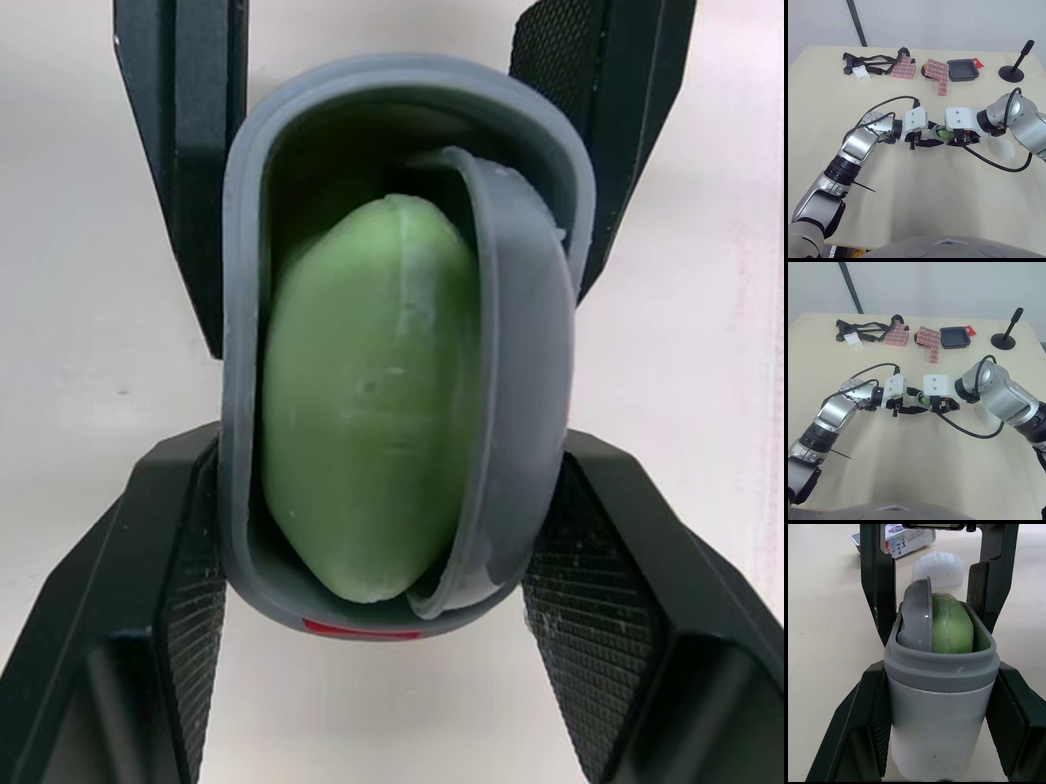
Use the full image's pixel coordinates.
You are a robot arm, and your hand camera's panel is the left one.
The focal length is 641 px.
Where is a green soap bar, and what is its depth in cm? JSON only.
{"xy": [376, 394], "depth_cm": 6.3}
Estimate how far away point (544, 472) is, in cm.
6.7
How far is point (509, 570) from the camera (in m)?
0.072
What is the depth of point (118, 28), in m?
0.073
